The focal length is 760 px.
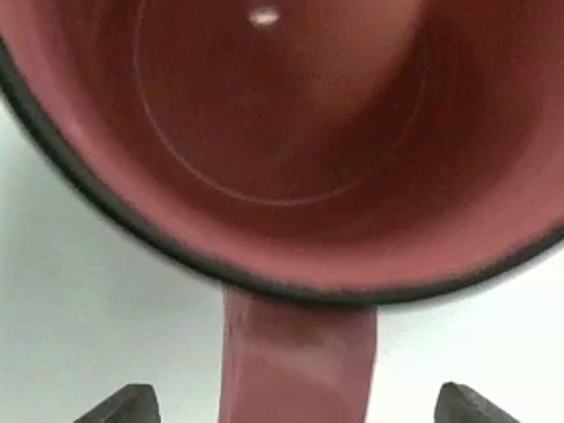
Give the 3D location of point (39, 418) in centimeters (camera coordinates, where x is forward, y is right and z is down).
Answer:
(19.8, -6.5, 5.5)

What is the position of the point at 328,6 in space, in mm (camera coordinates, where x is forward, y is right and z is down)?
(189, 11, -48)

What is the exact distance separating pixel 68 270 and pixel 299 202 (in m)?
0.06

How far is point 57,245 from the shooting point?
196 millimetres

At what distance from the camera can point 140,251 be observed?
19.8 centimetres

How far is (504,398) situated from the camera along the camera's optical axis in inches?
8.23

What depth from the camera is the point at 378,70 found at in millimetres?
190

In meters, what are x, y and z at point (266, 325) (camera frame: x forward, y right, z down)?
(0.091, -0.002, 0.014)

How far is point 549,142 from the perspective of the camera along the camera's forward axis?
11.1cm

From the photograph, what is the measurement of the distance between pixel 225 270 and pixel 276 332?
0.59 inches

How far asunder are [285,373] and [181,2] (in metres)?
0.12

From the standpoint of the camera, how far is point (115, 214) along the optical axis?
0.259 ft

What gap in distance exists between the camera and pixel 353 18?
19.0 cm

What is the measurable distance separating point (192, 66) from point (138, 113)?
0.059 feet

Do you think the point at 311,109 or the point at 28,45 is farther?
the point at 311,109

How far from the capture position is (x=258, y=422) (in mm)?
92

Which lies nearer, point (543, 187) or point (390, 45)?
point (543, 187)

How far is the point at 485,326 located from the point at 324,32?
89 millimetres

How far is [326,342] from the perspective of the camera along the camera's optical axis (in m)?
0.09

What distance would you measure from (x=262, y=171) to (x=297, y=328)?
0.335 feet

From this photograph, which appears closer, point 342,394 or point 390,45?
point 342,394
